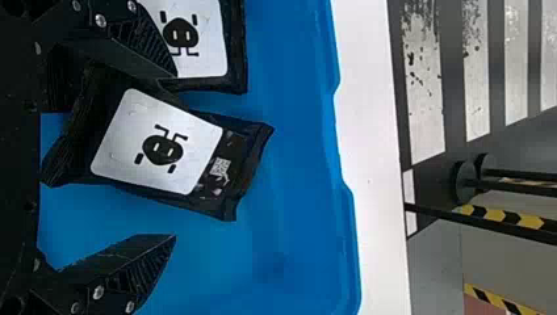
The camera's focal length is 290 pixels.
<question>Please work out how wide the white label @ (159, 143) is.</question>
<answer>Close to 6.4 centimetres.</answer>
